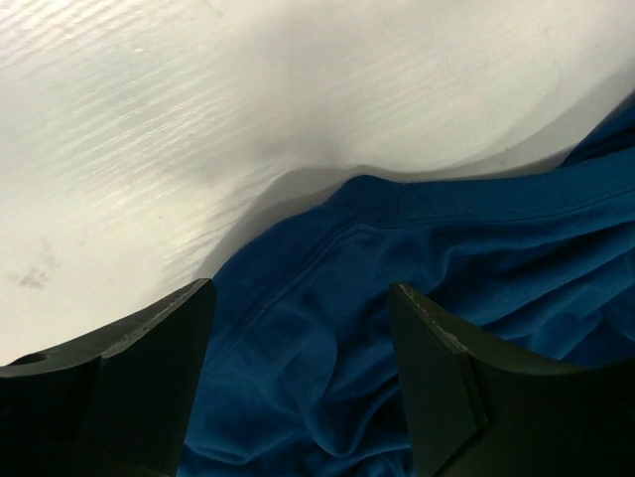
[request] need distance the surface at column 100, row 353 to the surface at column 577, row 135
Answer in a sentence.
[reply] It comes to 23.4 centimetres.
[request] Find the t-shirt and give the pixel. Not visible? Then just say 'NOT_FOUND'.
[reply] column 466, row 258
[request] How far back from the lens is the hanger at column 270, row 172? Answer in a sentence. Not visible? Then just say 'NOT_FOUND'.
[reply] NOT_FOUND
